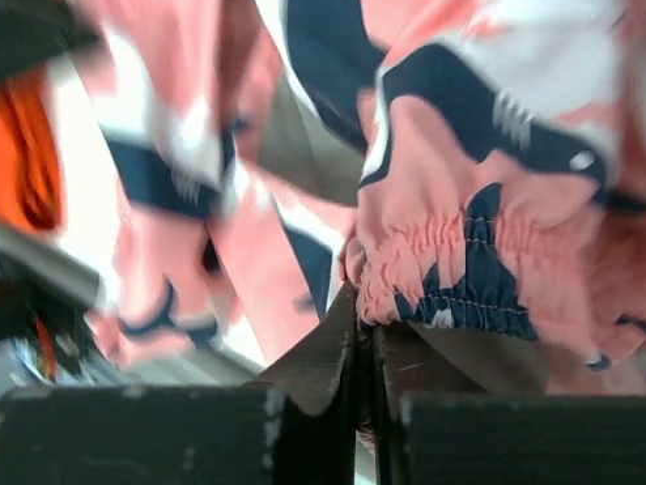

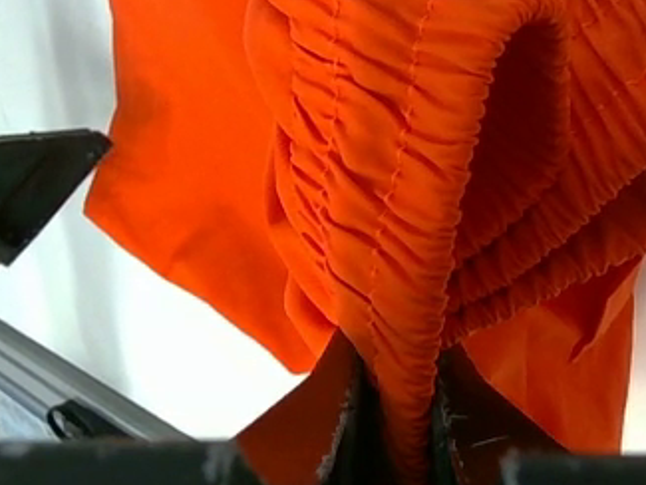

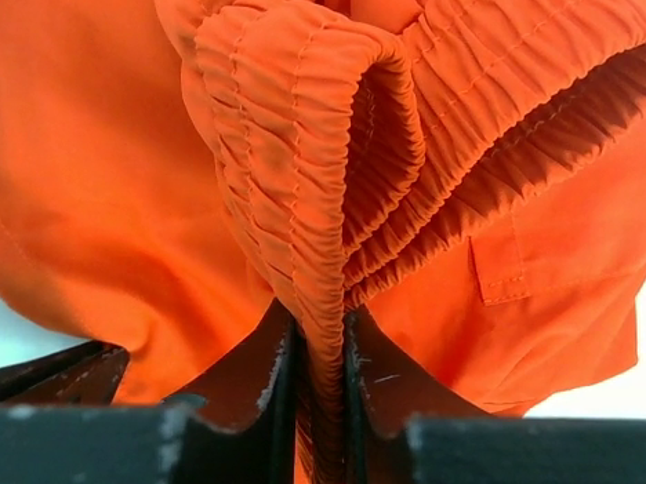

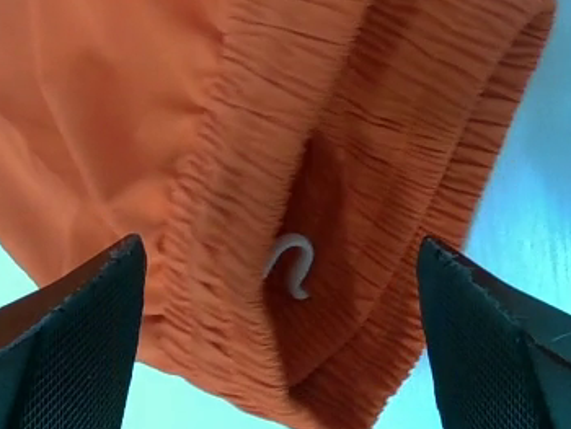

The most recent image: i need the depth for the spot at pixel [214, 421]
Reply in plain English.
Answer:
342 millimeters.
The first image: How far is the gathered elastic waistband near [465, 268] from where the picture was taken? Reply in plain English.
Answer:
Looks like 133 millimeters.
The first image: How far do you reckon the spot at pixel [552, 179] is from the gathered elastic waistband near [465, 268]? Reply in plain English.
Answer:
I get 34 millimeters.
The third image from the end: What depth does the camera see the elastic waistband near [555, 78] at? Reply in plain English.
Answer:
127 millimeters or so.
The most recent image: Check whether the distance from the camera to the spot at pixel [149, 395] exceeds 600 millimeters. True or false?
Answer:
False.
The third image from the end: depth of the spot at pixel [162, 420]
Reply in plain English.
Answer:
Depth: 661 millimeters.
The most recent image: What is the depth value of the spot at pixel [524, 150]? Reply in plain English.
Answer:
199 millimeters, roughly.
